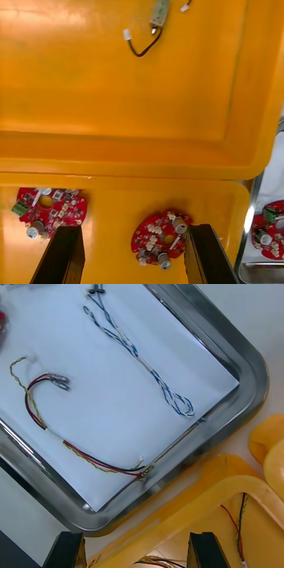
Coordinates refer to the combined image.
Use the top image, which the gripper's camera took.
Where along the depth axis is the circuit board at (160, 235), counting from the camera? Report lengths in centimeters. 32.8 cm.
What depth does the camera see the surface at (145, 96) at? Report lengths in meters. 0.276 m.
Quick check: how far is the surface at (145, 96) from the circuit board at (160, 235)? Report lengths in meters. 0.189 m.
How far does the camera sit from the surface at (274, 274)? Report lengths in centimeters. 36.6 cm.
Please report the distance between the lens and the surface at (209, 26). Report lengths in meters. 0.257 m.
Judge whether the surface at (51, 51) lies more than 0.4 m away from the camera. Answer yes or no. No.
